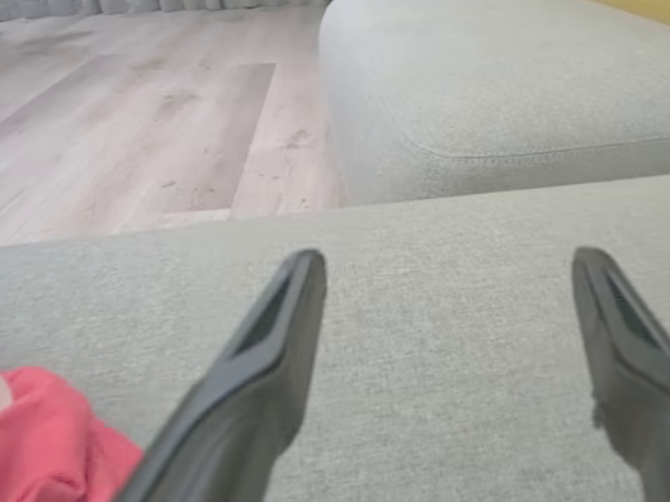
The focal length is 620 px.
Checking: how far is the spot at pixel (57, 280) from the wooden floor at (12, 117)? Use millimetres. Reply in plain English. It comes to 1796 mm.
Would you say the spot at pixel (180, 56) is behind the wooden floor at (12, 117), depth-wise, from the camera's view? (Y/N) Y.
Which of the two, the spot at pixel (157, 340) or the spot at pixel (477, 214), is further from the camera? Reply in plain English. The spot at pixel (477, 214) is farther.
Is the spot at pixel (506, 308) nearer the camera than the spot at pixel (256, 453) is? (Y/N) N.
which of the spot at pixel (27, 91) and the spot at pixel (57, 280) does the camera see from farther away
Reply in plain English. The spot at pixel (27, 91) lies farther out.
